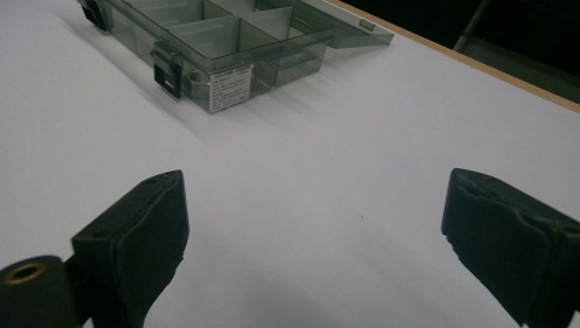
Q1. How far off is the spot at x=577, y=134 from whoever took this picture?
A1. That's 294 mm.

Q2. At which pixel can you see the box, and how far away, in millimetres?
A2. x=212, y=47, 229 mm

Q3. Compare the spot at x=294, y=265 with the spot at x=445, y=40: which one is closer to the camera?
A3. The spot at x=294, y=265 is nearer the lens.

